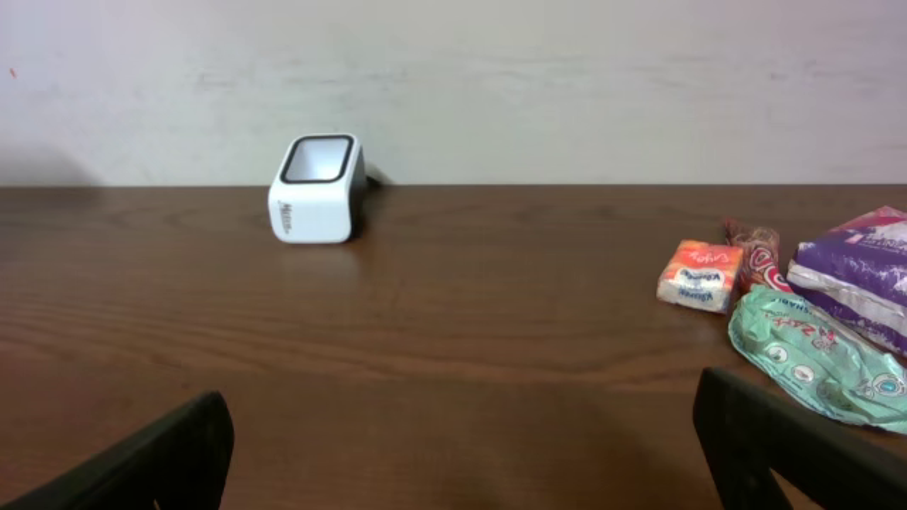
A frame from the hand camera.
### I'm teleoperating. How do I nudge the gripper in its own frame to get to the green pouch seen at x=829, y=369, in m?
right 0.234 m; down 0.110 m; forward 0.156 m

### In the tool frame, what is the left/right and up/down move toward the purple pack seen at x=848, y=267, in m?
right 0.291 m; down 0.076 m

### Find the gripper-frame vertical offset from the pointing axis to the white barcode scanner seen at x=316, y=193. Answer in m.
down 0.070 m

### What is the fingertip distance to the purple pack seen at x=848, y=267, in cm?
37.8 cm

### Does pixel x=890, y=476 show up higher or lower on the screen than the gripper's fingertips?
lower

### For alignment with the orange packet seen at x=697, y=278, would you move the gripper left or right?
right

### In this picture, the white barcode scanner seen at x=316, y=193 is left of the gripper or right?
left

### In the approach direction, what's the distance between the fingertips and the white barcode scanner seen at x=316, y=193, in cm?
38.7 cm

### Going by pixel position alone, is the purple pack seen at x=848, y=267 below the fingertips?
no

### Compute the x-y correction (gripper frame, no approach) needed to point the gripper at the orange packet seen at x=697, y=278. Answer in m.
right 0.197 m; down 0.099 m

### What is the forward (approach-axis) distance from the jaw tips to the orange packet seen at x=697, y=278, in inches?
10.0 in

